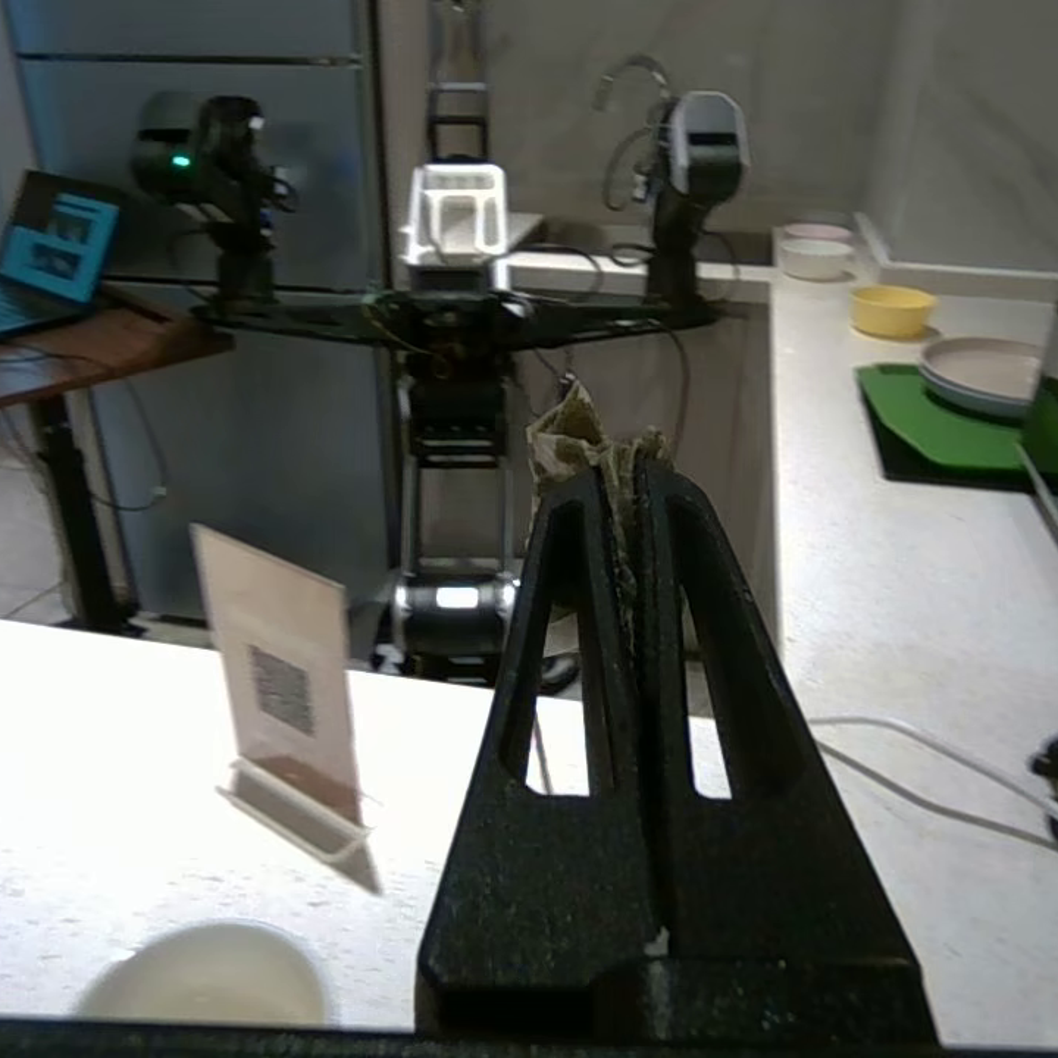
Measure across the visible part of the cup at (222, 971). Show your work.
Actual size ≈ 7.7 cm
Endpoints: (107, 968), (325, 975)
Apparent size = √((325 - 107)² + (975 - 968)²) = 218 px
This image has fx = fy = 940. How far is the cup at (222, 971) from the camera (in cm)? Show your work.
Distance from the camera = focal length · actual size / apparent size = 940 · 7.7 / 218 = 33.2 cm
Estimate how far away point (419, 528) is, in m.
1.39
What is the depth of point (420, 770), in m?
0.55
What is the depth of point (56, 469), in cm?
150.1
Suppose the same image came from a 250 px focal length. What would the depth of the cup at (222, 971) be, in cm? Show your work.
Distance from the camera = focal length · actual size / apparent size = 250 · 7.7 / 218 = 8.8 cm
